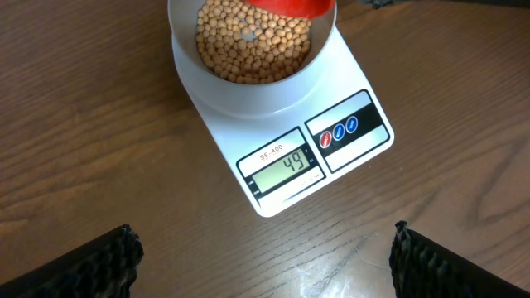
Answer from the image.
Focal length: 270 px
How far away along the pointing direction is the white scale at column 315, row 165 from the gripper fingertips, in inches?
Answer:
5.9 inches
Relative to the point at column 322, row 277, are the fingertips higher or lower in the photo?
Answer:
Higher
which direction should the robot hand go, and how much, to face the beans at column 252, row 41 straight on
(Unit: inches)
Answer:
Left by 0.4 inches / up by 2.1 inches
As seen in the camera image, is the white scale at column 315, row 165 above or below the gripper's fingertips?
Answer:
Above
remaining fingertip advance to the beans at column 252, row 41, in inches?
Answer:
6.8 inches
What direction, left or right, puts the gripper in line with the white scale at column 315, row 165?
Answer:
Right
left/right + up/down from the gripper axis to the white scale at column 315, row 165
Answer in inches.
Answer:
Right by 1.8 inches / down by 2.1 inches
